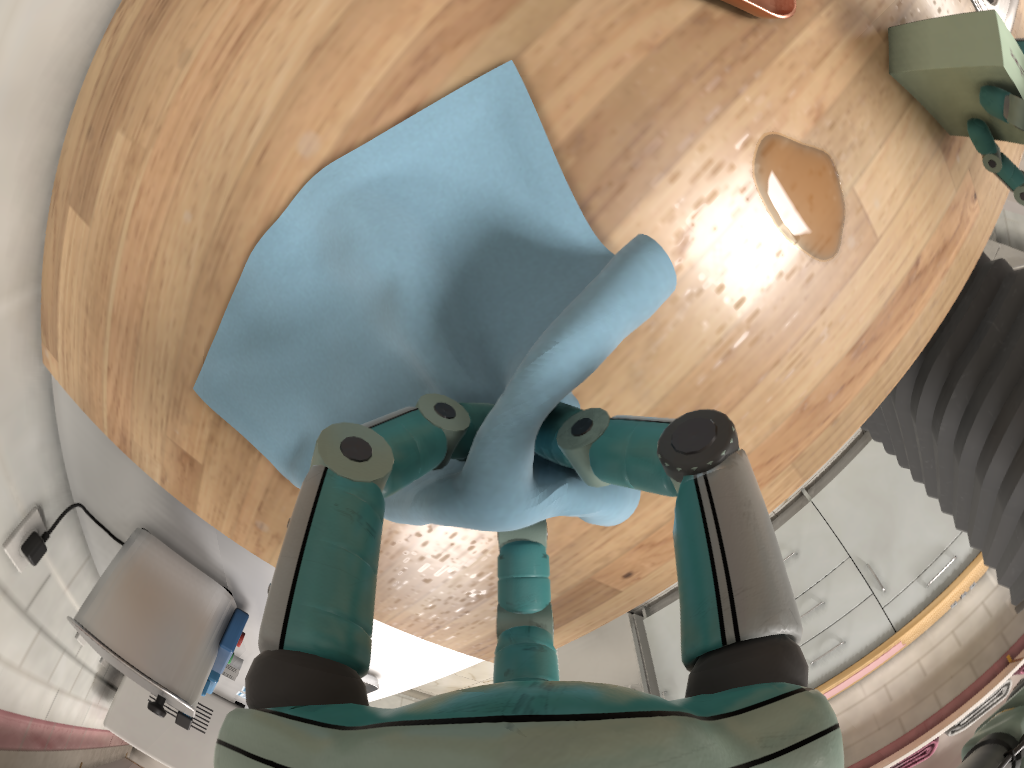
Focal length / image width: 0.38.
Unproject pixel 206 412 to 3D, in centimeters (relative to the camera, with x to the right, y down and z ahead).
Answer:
(-20.8, 1.9, 21.1)

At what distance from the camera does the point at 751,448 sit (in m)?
0.222

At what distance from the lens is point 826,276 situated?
169mm

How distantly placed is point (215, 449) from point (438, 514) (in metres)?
0.230

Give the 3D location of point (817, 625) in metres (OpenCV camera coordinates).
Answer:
(1.210, 0.957, 1.013)

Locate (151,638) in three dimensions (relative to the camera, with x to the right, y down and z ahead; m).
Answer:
(-0.368, 0.260, 0.217)

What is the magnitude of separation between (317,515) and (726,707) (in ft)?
0.221

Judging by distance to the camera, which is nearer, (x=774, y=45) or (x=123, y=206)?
(x=774, y=45)

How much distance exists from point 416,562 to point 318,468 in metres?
0.235

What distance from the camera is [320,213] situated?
5.96 inches

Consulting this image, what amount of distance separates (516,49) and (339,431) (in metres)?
0.166

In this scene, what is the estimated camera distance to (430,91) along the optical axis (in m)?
0.135

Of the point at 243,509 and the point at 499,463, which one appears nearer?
the point at 499,463

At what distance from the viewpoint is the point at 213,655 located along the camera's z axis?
0.278m

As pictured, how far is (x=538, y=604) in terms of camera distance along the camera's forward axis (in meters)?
0.111

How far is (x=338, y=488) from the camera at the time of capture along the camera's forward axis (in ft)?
0.220

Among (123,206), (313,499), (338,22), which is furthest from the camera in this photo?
(123,206)

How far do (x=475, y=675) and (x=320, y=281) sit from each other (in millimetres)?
3085

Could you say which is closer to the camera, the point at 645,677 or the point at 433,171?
the point at 433,171

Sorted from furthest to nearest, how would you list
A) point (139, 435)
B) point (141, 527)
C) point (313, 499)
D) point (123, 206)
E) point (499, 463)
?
point (141, 527), point (139, 435), point (123, 206), point (499, 463), point (313, 499)

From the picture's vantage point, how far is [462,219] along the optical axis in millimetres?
157

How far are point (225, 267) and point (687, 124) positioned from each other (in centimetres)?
24.4

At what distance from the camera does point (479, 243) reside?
0.159m
